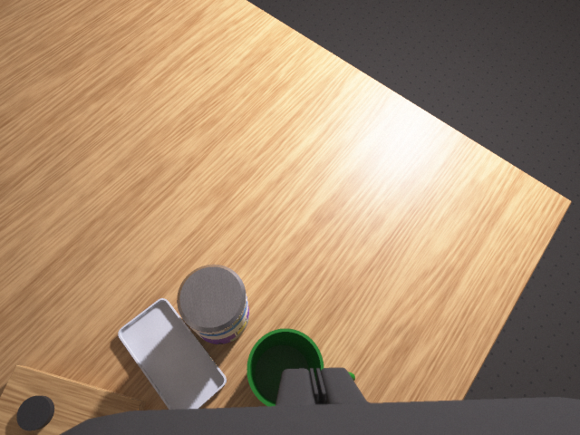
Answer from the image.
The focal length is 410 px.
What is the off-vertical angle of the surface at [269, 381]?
90 degrees
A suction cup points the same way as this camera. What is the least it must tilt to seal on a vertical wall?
66 degrees
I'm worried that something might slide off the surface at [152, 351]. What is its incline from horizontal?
0 degrees
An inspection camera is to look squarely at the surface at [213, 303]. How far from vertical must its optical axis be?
0 degrees
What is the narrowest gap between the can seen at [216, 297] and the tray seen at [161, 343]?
4 mm
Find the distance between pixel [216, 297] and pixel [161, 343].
137 mm
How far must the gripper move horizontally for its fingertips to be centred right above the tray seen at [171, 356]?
142 mm
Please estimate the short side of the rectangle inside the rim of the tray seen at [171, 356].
68 mm
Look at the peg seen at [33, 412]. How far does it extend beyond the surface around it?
10 mm
